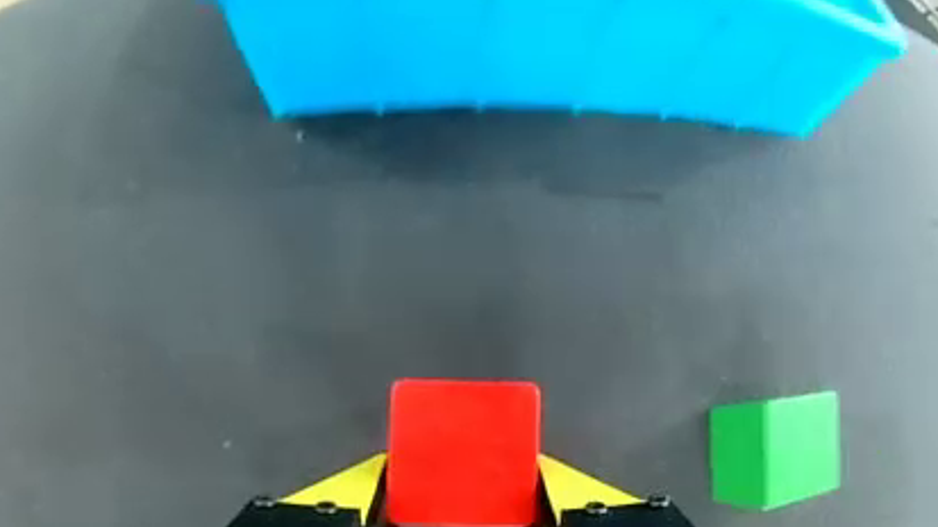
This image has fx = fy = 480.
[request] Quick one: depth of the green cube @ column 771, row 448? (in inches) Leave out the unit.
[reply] 4.0
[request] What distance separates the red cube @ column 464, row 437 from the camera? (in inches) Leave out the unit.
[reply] 3.7
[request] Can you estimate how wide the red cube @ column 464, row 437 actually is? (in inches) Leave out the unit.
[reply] 1.2
